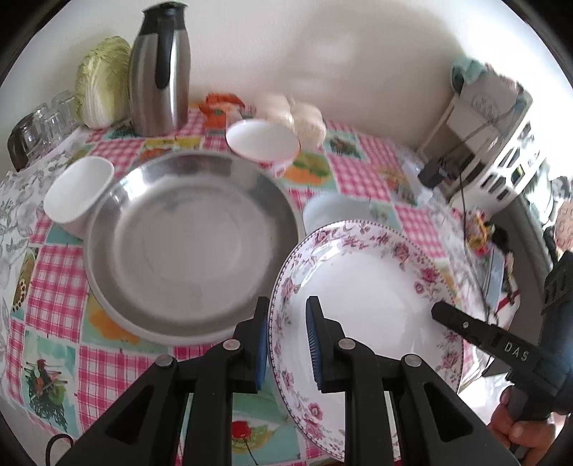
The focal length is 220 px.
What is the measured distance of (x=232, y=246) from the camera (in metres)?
0.234

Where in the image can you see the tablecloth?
(53, 272)

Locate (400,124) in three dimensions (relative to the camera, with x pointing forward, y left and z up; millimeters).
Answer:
(581, -385, 410)

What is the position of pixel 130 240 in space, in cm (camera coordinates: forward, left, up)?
(19.9, 17.1, 0.6)

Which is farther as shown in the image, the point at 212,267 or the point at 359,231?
the point at 212,267

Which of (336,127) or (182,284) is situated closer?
(182,284)

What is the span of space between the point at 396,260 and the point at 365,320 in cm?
6.3

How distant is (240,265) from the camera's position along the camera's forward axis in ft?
0.740

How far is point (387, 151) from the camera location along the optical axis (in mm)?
531

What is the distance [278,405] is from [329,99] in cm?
67.4

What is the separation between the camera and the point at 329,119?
0.564m

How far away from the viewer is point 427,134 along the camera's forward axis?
611 mm

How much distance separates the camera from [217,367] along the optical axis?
64 millimetres

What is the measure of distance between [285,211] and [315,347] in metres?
0.182

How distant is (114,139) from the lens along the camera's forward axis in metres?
0.307

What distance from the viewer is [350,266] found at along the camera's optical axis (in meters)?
0.169

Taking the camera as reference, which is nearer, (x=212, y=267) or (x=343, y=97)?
(x=212, y=267)

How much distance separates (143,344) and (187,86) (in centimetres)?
44.0
